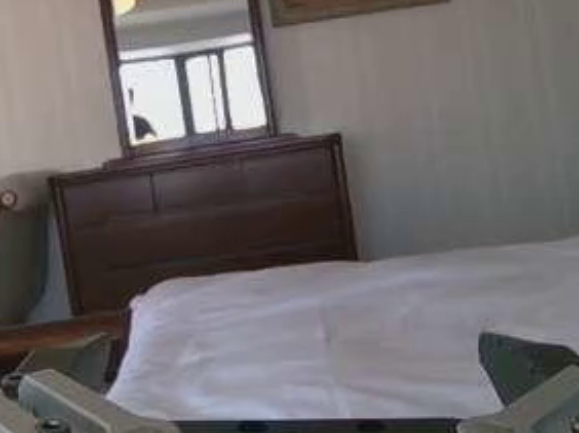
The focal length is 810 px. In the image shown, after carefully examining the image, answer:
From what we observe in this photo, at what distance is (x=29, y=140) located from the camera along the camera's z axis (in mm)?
3603

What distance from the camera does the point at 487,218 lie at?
3.734m

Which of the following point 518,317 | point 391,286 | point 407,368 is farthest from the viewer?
point 391,286

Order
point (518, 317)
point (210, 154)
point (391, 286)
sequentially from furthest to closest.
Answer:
point (210, 154) > point (391, 286) > point (518, 317)

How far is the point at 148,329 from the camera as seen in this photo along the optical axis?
1414mm

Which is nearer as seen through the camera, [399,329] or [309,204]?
[399,329]

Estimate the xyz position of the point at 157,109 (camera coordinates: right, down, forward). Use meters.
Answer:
(-0.591, -0.477, 3.580)

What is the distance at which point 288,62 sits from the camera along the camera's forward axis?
362.5 centimetres

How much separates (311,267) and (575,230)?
8.188ft

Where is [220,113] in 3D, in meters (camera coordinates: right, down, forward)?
(-0.308, -0.460, 3.601)

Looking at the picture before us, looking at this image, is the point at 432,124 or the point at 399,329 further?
the point at 432,124

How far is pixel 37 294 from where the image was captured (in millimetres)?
3416

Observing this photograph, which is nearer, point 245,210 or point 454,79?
point 245,210

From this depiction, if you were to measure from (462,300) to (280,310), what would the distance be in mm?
285

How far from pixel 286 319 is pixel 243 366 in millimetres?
196

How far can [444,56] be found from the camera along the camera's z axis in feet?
11.992

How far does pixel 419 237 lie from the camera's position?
12.231ft

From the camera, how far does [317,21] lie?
142.18 inches

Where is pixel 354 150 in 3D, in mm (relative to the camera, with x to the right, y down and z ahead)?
(290, -299, 3676)

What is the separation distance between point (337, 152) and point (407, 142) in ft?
1.998

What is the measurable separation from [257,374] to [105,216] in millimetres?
2270

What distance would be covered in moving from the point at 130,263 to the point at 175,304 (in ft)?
5.622

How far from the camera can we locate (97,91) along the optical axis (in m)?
3.596
